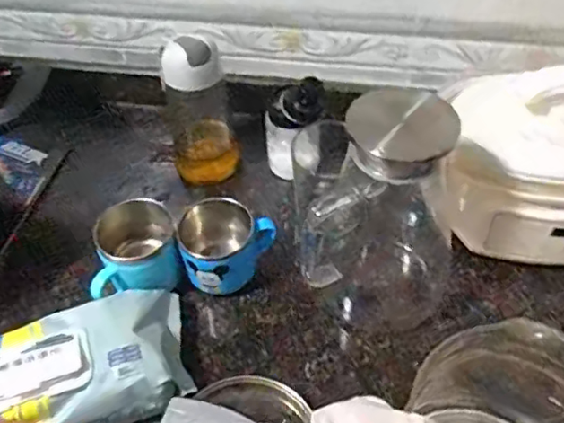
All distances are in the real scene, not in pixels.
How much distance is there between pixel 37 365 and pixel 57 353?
1.9 cm

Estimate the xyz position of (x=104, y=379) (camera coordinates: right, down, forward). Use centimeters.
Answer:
(-15.4, 14.5, 50.8)

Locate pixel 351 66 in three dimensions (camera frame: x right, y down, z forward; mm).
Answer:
(92, -191, 775)

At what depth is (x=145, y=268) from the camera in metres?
0.58

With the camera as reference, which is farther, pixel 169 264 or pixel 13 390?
pixel 169 264

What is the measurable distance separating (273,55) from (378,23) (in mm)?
145

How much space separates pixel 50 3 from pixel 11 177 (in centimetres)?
24.8

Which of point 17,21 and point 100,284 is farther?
point 17,21

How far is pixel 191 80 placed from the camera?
63.8 cm

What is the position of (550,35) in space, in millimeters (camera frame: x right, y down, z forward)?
(311, -204, 687)

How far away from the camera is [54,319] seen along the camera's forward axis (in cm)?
56.5

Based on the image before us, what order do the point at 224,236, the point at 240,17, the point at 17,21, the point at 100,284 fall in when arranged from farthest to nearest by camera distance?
the point at 17,21, the point at 240,17, the point at 224,236, the point at 100,284

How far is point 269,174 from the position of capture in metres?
0.75

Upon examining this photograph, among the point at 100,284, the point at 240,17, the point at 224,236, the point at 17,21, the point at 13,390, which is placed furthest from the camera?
the point at 17,21

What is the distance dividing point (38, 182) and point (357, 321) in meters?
0.44

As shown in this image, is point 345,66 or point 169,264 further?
point 345,66

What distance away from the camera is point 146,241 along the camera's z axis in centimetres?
63.9

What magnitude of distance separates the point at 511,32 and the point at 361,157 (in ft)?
1.09

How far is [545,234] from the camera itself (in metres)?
0.59

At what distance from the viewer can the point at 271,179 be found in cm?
75.4

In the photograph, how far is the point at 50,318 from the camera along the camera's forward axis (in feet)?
1.86

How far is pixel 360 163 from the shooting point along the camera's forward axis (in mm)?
495
